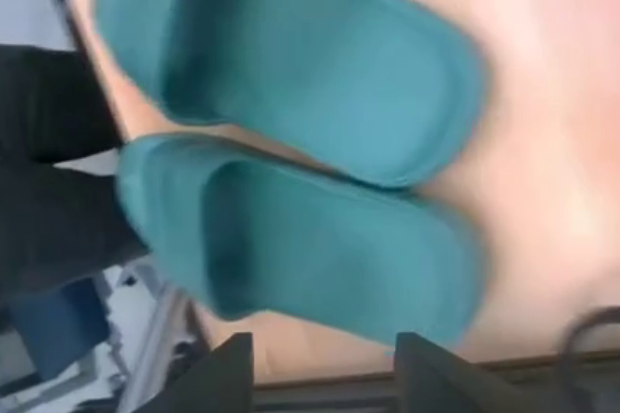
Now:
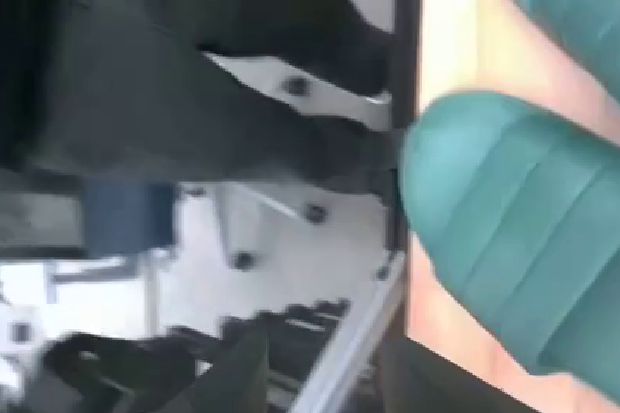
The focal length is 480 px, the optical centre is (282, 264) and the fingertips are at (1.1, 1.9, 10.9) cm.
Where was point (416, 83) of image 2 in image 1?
[122, 141]
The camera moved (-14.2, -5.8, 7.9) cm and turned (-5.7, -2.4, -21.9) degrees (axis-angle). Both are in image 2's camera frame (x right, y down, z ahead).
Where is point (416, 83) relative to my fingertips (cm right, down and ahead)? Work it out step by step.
Same point in image 1: (122, 141)
Lens distortion: small
Corrected for the turn = (122, 141) rotated by (5.7, 2.4, 21.9) degrees = (206, 42)
Shift in x = 206 - 416 = -210 px
Pixels from centre = 206 - 282 = -76 px
Depth = (focal length * move right - pixels from centre * move ahead) / shift = (480 * (-14.2) - (-76) * 7.9) / (-210) = (-6816 - (-600.4)) / (-210) = -6215.6 / (-210) = 29.6 cm
Right of the camera = (x - centre x) * depth / focal length = (416 - 282) * 29.6 / 480 = 8.3 cm
Down from the camera = (y - centre y) * depth / focal length = (83 - 264) * 29.6 / 480 = -11.2 cm
From the fingertips = (right, down, depth) - fingertips = (8.3, -11.2, 29.6) - (1.1, 1.9, 10.9) = (7.2, -13.1, 18.7) cm
Would the fingertips close on that exact spot? no
